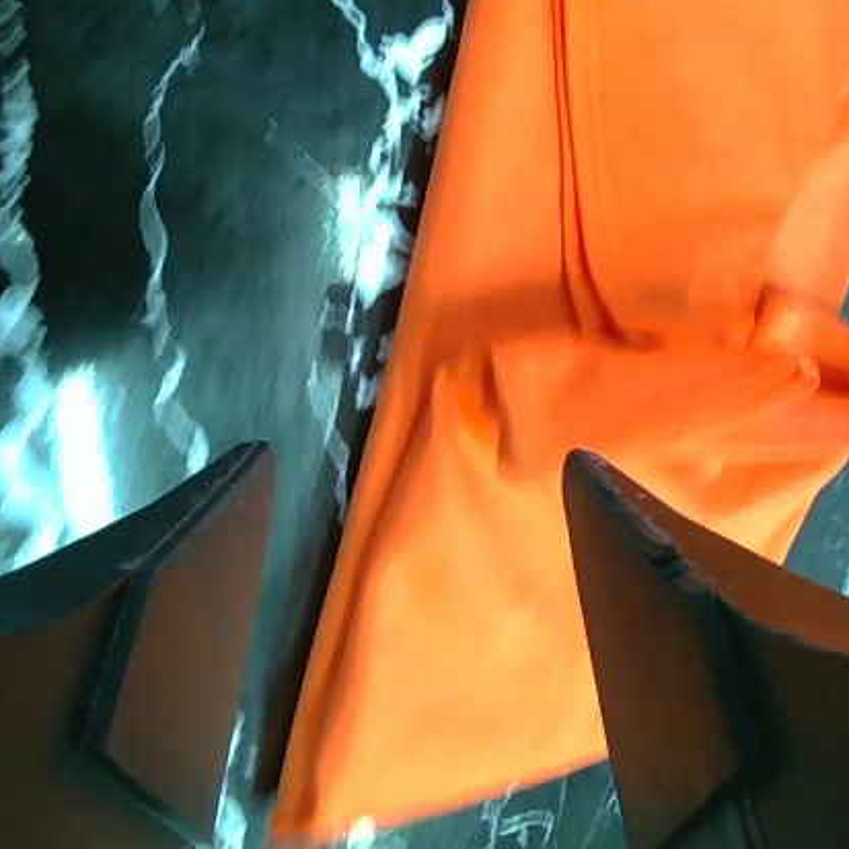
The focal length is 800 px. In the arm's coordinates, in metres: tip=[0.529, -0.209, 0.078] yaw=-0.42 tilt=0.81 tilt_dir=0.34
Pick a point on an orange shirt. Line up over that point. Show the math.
Orange shirt: at (702, 42)
Spot straight below the gripper: (269, 373)
Gap right in the image ~ 0.130 m
Gap up in the image ~ 0.079 m
Image right, in the arm's axes = (cos(yaw), sin(yaw)) = (cos(-0.42), sin(-0.42)) = (0.913, -0.408)
Image up, in the arm's axes = (-sin(yaw), cos(yaw)) = (0.408, 0.913)
Move = gap right * image right + gap up * image up = 0.130 * (0.913, -0.408) + 0.079 * (0.408, 0.913) = (0.151, 0.019) m
New position = tip + move = (0.529, -0.209) + (0.151, 0.019) = (0.680, -0.190) m
Distance to move = sqrt(0.151**2 + 0.019**2) = 0.152 m
Lined up to begin with (within 0.02 m)? 0.152 >= 0.02, so no
